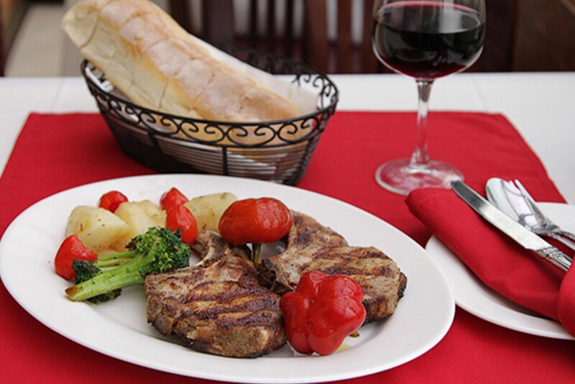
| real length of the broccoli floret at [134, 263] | 0.089 meters |
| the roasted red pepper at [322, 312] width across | 0.057 meters |
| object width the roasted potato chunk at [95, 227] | 0.044 meters |
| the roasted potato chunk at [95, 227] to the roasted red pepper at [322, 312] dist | 0.211 meters |
